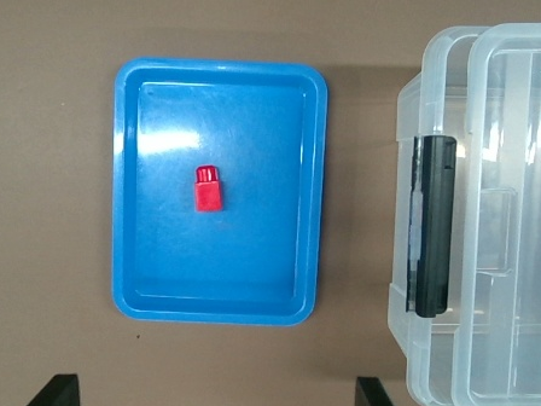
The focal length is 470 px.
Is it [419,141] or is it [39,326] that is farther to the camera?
[39,326]

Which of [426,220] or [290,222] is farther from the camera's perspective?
[290,222]

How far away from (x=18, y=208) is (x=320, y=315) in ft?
1.413

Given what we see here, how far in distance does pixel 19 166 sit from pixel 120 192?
14.5cm

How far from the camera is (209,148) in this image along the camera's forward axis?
0.613m

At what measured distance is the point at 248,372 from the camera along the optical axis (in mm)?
637

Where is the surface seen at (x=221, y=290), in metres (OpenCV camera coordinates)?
(-0.067, 0.119, 0.627)

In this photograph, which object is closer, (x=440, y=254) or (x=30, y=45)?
(x=440, y=254)

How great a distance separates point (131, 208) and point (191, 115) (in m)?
0.144

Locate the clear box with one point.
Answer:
(533, 332)

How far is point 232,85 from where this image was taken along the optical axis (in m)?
0.609

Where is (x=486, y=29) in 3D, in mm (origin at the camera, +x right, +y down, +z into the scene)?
(199, -160, 451)

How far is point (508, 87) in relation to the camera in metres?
0.508

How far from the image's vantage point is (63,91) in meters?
0.598

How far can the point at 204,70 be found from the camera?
1.906 ft

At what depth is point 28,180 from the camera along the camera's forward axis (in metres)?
0.603

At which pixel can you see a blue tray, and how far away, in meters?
[128, 296], 0.598 meters

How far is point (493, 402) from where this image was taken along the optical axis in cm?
49.0

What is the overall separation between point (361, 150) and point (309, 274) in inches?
6.97
